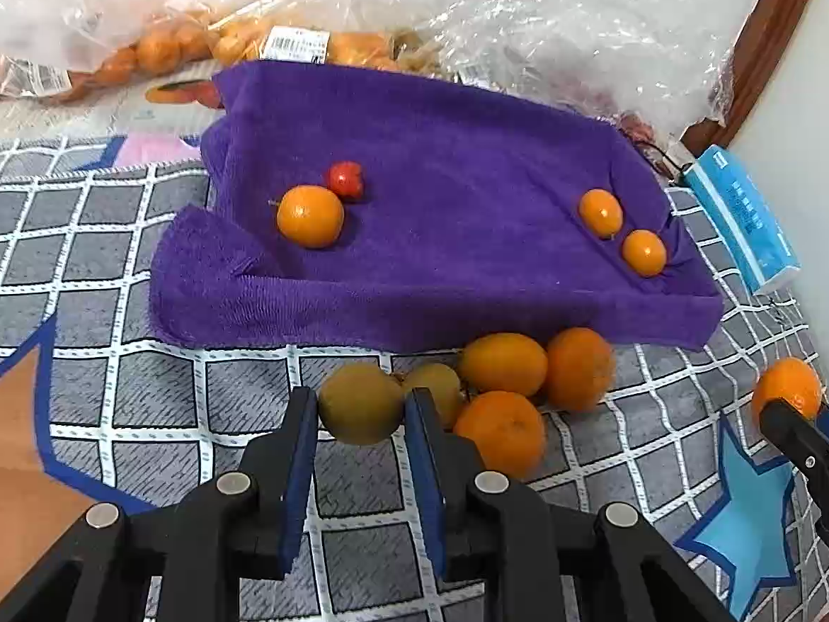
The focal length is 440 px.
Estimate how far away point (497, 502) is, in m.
0.069
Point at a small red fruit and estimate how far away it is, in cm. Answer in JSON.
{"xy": [345, 176], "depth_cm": 23.6}
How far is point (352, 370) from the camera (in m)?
0.123
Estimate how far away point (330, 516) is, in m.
0.152
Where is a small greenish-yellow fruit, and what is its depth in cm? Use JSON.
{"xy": [360, 400], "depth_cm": 11.8}
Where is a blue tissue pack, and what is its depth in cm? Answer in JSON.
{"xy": [718, 180], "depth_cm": 32.8}
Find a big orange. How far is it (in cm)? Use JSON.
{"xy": [502, 423], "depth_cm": 16.2}
